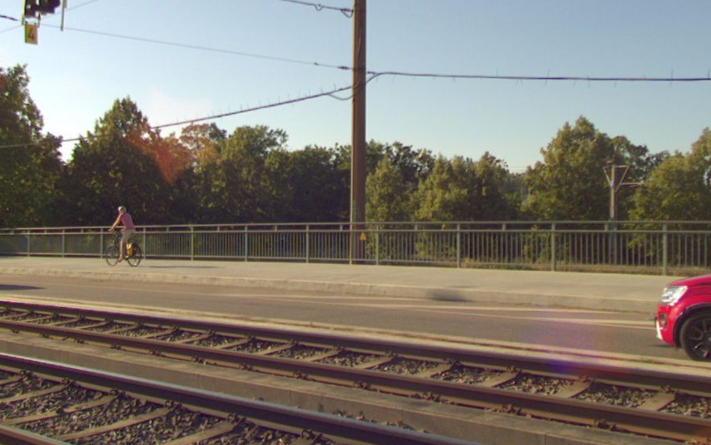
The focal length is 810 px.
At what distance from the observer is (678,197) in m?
67.4

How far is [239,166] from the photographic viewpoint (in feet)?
208

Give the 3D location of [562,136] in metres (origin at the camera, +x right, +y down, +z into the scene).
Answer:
(16.18, -6.67, 66.15)

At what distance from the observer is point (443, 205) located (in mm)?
62578

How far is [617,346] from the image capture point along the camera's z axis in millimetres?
10519

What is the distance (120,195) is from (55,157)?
7055mm

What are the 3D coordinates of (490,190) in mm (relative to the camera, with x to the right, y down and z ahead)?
(10156, -2412, 63429)

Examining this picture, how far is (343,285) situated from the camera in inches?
737

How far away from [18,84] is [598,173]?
147ft

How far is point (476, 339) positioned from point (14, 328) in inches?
235

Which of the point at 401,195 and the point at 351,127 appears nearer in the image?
the point at 351,127

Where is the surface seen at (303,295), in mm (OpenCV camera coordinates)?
(-1184, 1607, 18216)

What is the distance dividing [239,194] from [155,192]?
22.1 ft

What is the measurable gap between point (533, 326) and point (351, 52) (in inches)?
544

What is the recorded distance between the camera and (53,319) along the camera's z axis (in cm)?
1174

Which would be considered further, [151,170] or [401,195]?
[151,170]

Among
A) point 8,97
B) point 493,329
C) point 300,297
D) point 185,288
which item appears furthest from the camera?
point 8,97

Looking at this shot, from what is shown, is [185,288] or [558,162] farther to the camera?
[558,162]

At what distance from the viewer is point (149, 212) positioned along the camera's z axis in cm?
6075

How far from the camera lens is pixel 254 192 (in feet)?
214

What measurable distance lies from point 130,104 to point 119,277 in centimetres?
4258

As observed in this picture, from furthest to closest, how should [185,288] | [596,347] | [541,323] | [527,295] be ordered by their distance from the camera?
[185,288] > [527,295] > [541,323] > [596,347]

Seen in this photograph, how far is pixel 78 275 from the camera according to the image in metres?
24.5
